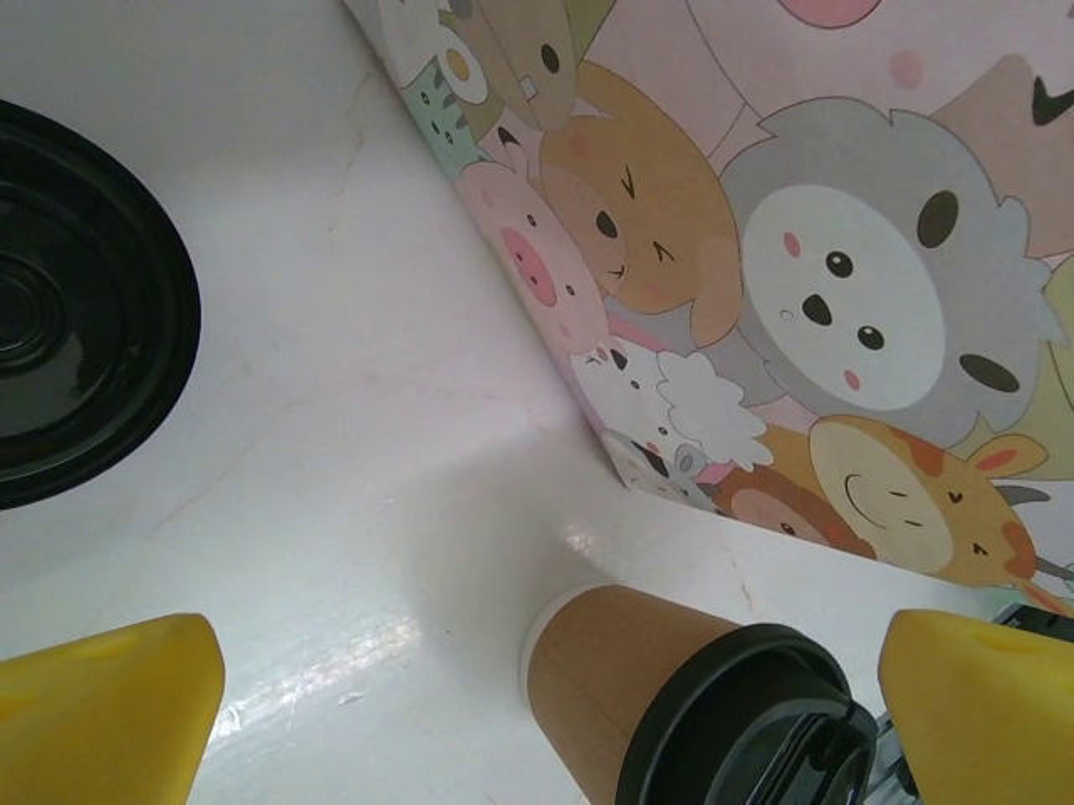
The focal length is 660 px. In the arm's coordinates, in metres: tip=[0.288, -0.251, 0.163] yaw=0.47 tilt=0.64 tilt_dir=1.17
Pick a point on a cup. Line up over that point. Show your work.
Cup: at (665, 703)
Where the gripper would land: (334, 490)
Gap right in the picture ~ 0.066 m
Gap up in the picture ~ -0.051 m
Picture right, in the arm's axes = (cos(yaw), sin(yaw)) = (cos(0.47), sin(0.47)) = (0.892, 0.453)
Picture up, in the arm's axes = (-sin(yaw), cos(yaw)) = (-0.453, 0.892)
Move = gap right * picture right + gap up * picture up = 0.066 * (0.892, 0.453) + (-0.051) * (-0.453, 0.892) = (0.082, -0.016) m
Goal = tip + move = (0.288, -0.251) + (0.082, -0.016) = (0.370, -0.267) m
Distance to move = sqrt(0.082**2 + (-0.016)**2) = 0.084 m
Lined up already (within 0.02 m)? 0.084 >= 0.02, so no
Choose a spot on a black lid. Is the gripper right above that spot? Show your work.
Black lid: at (759, 725)
Where the gripper would land: (334, 490)
Gap right in the picture ~ 0.086 m
Gap up in the picture ~ -0.055 m
Picture right, in the arm's axes = (cos(yaw), sin(yaw)) = (cos(0.47), sin(0.47)) = (0.892, 0.453)
Picture up, in the arm's axes = (-sin(yaw), cos(yaw)) = (-0.453, 0.892)
Move = gap right * picture right + gap up * picture up = 0.086 * (0.892, 0.453) + (-0.055) * (-0.453, 0.892) = (0.102, -0.010) m
Goal = tip + move = (0.288, -0.251) + (0.102, -0.010) = (0.390, -0.261) m
Distance to move = sqrt(0.102**2 + (-0.010)**2) = 0.102 m
Lined up (within 0.02 m)? 0.102 >= 0.02, so no
